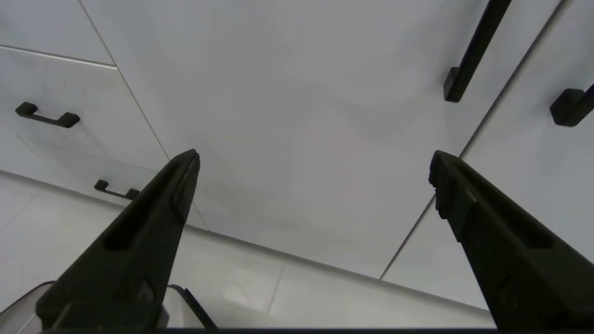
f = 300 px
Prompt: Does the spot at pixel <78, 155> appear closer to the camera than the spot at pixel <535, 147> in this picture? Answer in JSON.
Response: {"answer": false}

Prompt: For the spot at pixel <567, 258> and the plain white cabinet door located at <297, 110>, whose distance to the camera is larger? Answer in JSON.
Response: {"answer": "plain white cabinet door located at <297, 110>"}

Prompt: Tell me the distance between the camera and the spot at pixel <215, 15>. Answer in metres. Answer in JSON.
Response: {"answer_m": 0.26}

